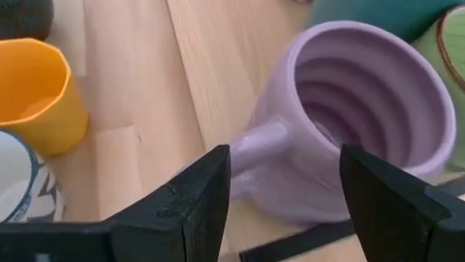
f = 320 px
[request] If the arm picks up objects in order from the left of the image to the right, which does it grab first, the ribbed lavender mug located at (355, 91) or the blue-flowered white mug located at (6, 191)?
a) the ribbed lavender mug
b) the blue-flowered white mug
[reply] b
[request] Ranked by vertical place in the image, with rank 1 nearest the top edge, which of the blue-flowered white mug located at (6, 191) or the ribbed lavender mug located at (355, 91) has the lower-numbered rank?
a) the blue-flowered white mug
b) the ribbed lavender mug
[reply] b
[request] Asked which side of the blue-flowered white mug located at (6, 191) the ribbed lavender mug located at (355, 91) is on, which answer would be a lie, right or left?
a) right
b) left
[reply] b
